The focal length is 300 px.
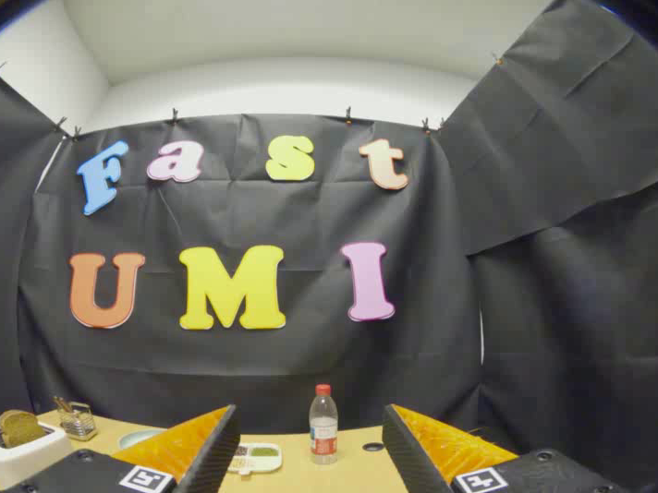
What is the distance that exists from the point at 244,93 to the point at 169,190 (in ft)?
2.63

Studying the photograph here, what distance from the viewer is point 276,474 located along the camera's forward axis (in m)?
0.43

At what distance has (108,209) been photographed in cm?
90.9

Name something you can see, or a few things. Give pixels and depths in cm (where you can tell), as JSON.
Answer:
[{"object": "small pale bowl", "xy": [137, 438]}, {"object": "black cloth wall", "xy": [241, 373], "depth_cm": 82.8}, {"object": "small wire basket", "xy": [77, 421]}, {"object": "small white dish", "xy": [256, 458], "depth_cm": 49.0}, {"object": "clear bottle", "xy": [322, 424]}, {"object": "white toaster", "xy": [15, 452]}]

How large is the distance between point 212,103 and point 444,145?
117.3cm

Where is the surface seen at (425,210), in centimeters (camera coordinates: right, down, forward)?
(38.3, -16.9, 113.9)

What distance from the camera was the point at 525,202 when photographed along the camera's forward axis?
2.610 feet

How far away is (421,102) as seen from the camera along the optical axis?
1.53 m

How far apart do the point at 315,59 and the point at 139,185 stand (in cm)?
143.8

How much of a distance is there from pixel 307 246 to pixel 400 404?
731mm

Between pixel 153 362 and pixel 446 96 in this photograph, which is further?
pixel 446 96

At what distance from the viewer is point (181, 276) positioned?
0.91 m

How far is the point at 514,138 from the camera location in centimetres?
81.3

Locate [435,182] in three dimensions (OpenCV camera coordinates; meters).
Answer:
(0.451, -0.322, 1.188)

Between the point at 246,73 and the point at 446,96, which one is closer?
the point at 246,73

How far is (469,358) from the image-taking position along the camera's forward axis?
930mm

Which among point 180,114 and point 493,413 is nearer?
point 493,413

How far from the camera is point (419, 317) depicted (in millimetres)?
998
